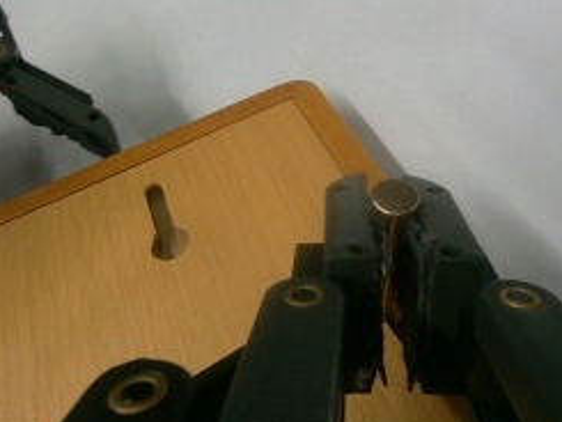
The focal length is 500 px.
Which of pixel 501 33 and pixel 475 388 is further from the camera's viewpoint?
pixel 501 33

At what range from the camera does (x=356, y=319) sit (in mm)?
77

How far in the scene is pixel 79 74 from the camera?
26.9cm

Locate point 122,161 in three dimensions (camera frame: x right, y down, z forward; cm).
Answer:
(-4.6, -1.5, 15.2)

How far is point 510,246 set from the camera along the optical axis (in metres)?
0.13

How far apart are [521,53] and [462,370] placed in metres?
0.12

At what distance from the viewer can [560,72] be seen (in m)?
0.14

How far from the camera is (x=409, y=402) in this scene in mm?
89

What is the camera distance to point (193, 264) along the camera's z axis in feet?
0.39

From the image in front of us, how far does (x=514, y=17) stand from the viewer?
159mm

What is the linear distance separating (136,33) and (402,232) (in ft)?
0.73

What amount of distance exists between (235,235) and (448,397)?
61mm

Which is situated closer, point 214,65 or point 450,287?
point 450,287

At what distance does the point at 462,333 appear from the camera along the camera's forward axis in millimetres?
74

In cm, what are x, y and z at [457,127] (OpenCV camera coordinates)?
(5.5, -2.6, 15.0)

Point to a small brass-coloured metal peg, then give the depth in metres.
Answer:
(395,198), 0.084 metres

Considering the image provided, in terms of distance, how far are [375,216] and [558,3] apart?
0.12 meters
